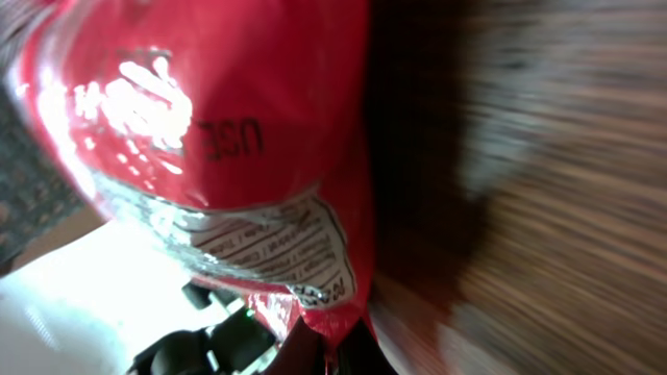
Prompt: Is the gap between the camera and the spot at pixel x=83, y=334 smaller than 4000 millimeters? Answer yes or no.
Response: Yes.

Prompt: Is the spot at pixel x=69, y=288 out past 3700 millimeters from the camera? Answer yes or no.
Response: No.

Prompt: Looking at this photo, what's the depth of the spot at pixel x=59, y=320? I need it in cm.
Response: 243.7 centimeters.

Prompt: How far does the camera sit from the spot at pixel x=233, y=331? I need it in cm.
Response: 38.9 centimeters.

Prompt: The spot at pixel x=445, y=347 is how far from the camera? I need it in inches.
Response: 3.3 inches.

